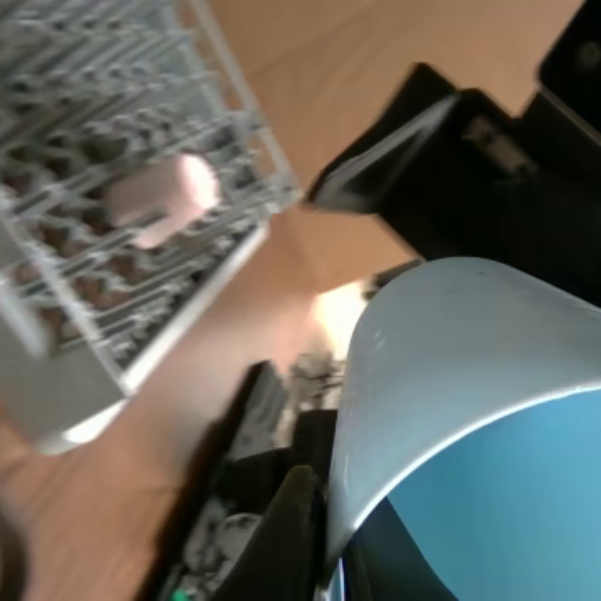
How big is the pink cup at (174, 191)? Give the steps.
Real size ≈ 10.6 cm
Opposite edges: (115, 226), (213, 169)
Apparent size = √((213 − 115)² + (226 − 169)²) = 113 px
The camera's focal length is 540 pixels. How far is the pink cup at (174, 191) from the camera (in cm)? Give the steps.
Distance = focal length × real size / apparent size = 540 × 10.6 / 113 = 50.7 cm
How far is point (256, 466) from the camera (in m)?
0.490
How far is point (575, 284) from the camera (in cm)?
21.1
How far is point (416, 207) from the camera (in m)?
0.235
